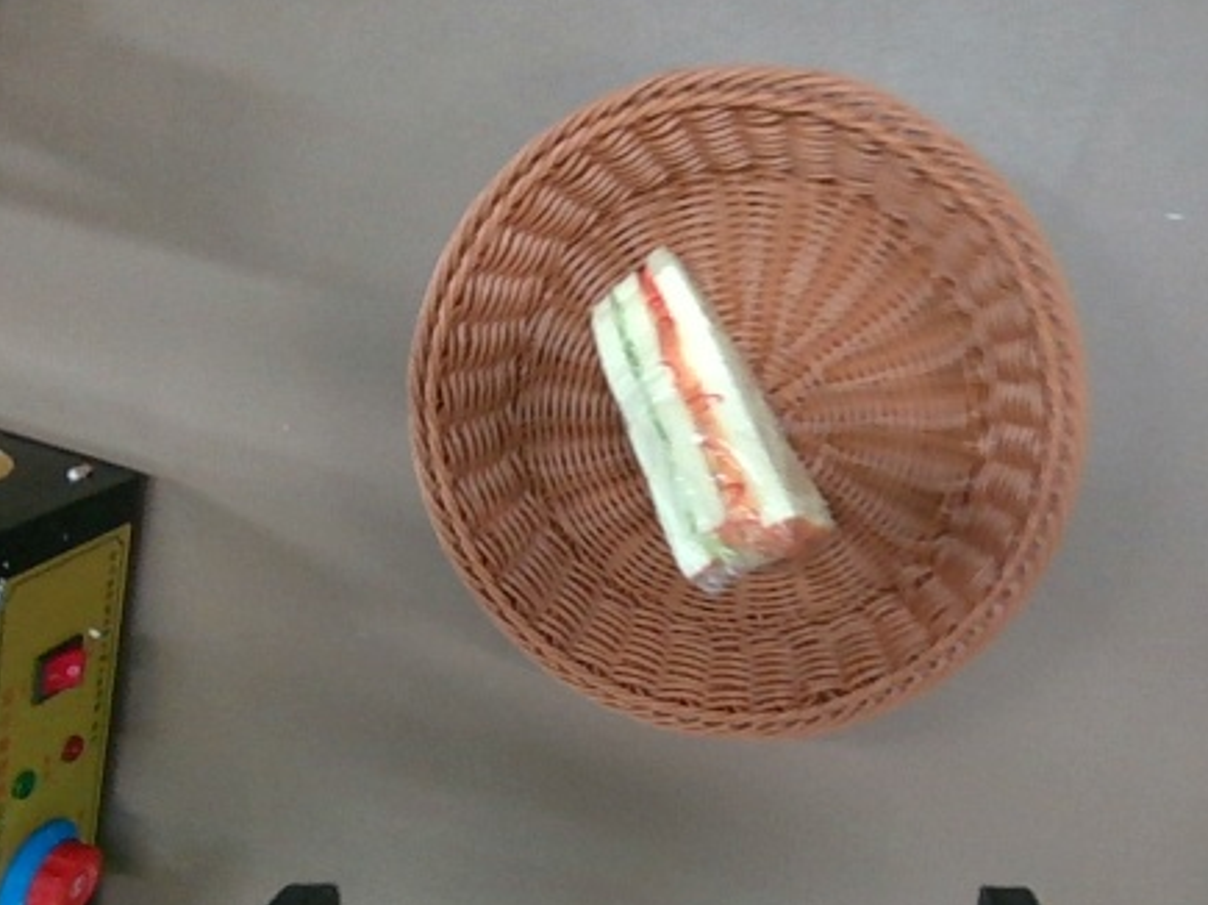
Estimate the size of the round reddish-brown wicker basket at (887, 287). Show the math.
Real span ≈ 29.1 cm
Opposite edges: (412, 401), (1084, 401)
Apparent span = 1084 − 412 = 672 px
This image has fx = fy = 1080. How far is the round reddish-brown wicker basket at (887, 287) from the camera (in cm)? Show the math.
Distance = focal length × real span ÷ apparent span = 1080 × 29.1 ÷ 672 = 46.8 cm
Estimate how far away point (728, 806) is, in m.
0.58
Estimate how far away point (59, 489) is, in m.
0.49
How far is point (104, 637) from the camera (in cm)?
54.1
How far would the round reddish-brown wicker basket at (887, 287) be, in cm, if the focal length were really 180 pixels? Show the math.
Distance = focal length × real span ÷ apparent span = 180 × 29.1 ÷ 672 = 7.8 cm
